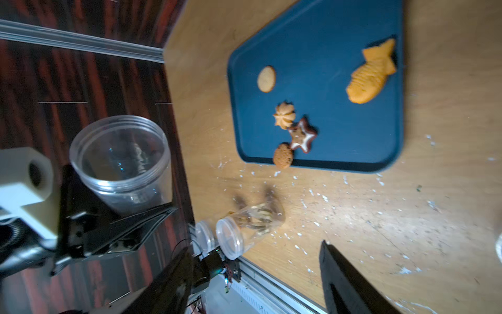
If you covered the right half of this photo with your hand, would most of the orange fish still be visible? No
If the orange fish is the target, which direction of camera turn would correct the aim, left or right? Right
